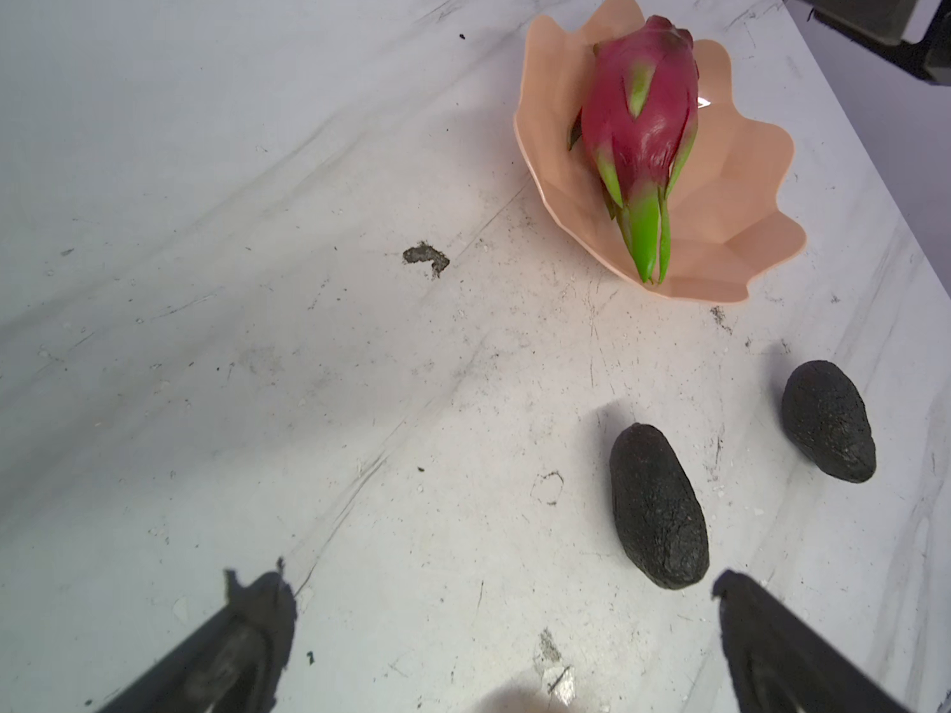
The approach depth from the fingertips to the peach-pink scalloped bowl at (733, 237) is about 0.297 m.
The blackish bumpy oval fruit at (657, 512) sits 0.183 m from the gripper's fingertips.
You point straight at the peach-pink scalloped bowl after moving 0.185 m right and 0.009 m up.
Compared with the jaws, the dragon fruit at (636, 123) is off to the right.
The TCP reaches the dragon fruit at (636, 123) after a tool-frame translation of 0.084 m right, 0.088 m up and 0.261 m forward.
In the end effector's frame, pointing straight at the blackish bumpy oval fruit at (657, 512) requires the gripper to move down.
